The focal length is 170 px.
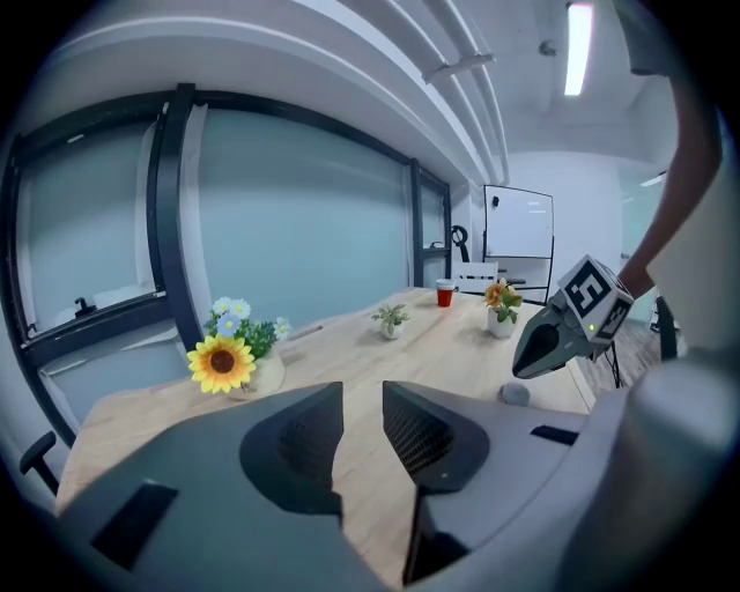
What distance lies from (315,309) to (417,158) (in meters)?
1.57

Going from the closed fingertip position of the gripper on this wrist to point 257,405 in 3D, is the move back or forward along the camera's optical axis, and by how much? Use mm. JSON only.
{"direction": "back", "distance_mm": 41}

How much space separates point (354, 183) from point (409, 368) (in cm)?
113.8

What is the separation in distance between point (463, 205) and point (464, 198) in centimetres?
9.4

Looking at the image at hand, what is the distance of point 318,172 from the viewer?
839 mm

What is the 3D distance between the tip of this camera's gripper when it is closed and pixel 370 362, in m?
0.28

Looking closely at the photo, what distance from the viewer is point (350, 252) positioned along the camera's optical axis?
3.586 ft

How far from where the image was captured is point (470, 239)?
6.436 feet

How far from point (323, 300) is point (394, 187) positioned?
1102 mm

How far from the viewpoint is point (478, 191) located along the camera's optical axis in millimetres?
2046

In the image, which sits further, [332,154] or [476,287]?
[476,287]

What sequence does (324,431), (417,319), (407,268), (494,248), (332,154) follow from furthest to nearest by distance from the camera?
1. (494,248)
2. (407,268)
3. (332,154)
4. (417,319)
5. (324,431)

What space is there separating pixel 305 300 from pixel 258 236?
40.4cm

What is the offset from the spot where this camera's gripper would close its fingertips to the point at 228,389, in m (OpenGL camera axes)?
(-0.210, -0.083, -0.087)

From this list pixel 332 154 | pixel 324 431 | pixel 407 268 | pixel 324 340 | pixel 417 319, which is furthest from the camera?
pixel 407 268

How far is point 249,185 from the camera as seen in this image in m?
0.62

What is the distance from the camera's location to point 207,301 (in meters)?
0.57

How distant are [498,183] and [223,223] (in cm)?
349.6

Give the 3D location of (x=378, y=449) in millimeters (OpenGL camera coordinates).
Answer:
(16, -199, -183)

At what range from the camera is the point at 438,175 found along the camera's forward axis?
1651 millimetres

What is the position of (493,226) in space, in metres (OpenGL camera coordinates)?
(1.545, 0.862, -1.759)

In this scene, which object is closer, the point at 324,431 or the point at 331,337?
the point at 324,431

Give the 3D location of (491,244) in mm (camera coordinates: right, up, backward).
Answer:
(1545, 641, -1821)

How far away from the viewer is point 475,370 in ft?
0.99

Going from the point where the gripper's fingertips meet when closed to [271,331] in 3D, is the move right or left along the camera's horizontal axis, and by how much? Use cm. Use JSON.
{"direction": "left", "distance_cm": 17.1}

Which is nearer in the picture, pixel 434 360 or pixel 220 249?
pixel 434 360

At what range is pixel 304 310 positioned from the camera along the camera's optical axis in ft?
3.03
